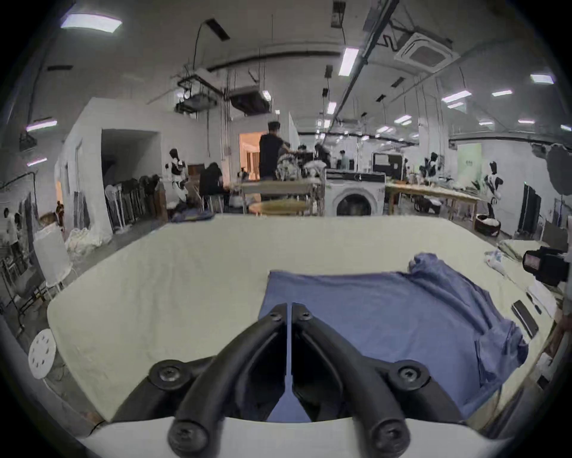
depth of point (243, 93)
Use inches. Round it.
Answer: 155 inches.
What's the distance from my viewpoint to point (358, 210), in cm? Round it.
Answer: 153 centimeters.
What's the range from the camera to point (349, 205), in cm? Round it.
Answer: 152 centimeters.
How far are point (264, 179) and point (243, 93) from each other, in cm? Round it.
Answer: 423 centimeters.
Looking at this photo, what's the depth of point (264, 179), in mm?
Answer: 1853 millimeters.
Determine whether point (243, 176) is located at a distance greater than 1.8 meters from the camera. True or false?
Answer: True.
